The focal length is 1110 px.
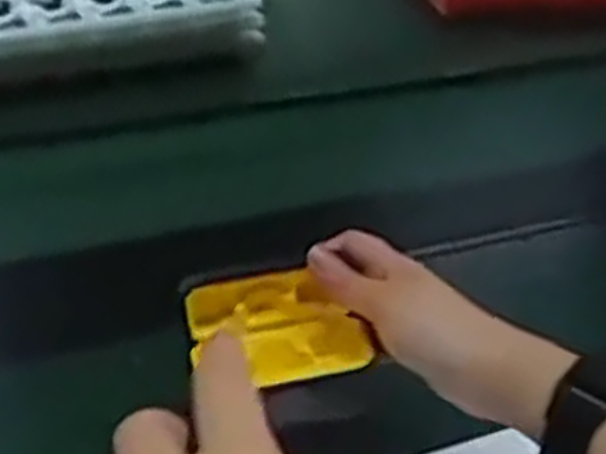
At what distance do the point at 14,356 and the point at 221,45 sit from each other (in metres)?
0.406

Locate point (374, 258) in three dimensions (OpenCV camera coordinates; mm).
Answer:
(34, 15, 528)

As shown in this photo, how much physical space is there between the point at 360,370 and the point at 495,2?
68.2cm

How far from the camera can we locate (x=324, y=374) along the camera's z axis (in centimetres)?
51.1

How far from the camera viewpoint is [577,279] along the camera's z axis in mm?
783

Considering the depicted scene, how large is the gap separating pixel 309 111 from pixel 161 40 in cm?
13.4

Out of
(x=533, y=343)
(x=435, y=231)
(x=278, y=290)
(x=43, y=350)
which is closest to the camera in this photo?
(x=533, y=343)

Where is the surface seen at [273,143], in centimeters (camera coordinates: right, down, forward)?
(-2.5, -7.1, 95.8)

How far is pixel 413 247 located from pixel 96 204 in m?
0.310

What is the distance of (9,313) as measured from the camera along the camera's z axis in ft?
2.136

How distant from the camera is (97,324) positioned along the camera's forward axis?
65.6 centimetres

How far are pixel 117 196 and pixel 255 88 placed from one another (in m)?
0.154

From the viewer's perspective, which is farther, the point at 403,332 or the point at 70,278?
the point at 70,278

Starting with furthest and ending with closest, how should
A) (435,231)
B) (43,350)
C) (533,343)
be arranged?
(435,231), (43,350), (533,343)

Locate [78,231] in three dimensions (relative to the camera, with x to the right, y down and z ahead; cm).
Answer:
(-19.5, 0.4, 97.3)

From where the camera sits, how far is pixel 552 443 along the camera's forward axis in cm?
45.2

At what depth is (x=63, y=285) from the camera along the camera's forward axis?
2.215 ft

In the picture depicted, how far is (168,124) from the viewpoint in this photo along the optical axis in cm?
93.8

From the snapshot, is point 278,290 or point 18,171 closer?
point 278,290

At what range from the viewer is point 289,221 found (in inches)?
30.14

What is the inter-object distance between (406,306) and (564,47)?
1.894 feet

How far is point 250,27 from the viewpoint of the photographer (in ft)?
3.187

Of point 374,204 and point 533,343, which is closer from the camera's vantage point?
point 533,343
